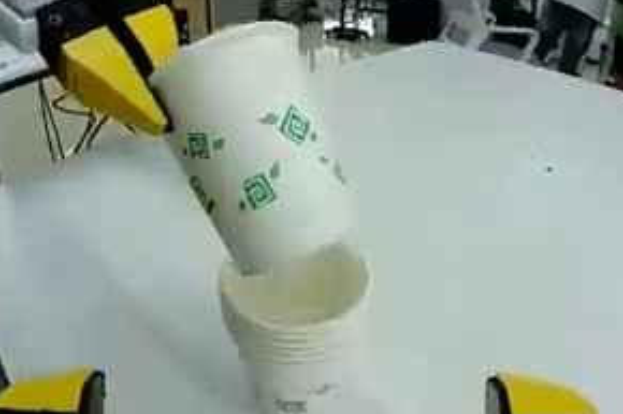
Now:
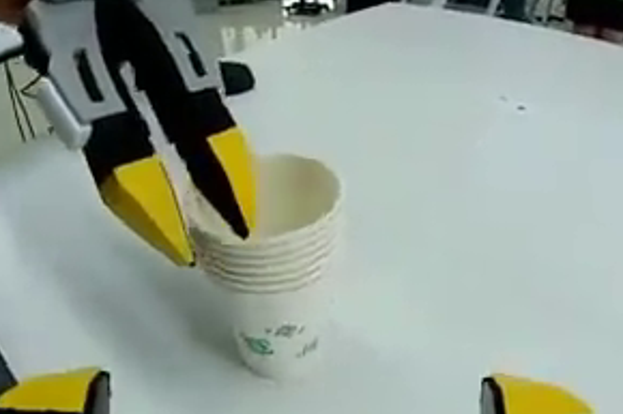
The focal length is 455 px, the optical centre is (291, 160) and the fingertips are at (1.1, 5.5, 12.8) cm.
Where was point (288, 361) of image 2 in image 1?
out of view
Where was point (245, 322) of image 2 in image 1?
[264, 384]
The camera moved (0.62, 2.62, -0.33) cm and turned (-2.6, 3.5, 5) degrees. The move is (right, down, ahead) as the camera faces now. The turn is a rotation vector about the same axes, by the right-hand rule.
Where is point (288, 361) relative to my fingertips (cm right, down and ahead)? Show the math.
Match in image 1: out of view, so can't triangulate
Depth ≈ 23.1 cm
Right of the camera ≈ -0.1 cm
Down from the camera ≈ 11.0 cm
From the fingertips = (right, down, depth) − fingertips = (-0.1, 11.0, 23.1) − (1.1, 5.5, 12.8) = (-1.2, 5.5, 10.3) cm
Between the fingers? no
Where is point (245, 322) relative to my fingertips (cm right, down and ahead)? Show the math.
Match in image 1: (264, 384)
Lens distortion: too large to triangulate
Depth ≈ 21.5 cm
Right of the camera ≈ -2.3 cm
Down from the camera ≈ 8.1 cm
From the fingertips = (right, down, depth) − fingertips = (-2.3, 8.1, 21.5) − (1.1, 5.5, 12.8) = (-3.4, 2.6, 8.7) cm
Between the fingers? no
